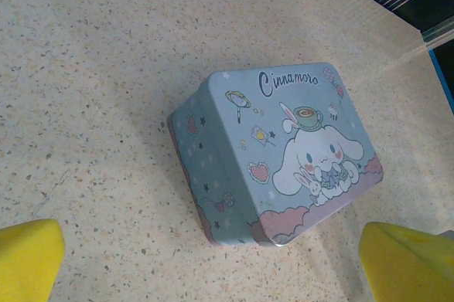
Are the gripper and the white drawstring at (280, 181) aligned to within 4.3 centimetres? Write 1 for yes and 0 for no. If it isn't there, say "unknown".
unknown
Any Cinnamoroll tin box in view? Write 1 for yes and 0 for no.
1
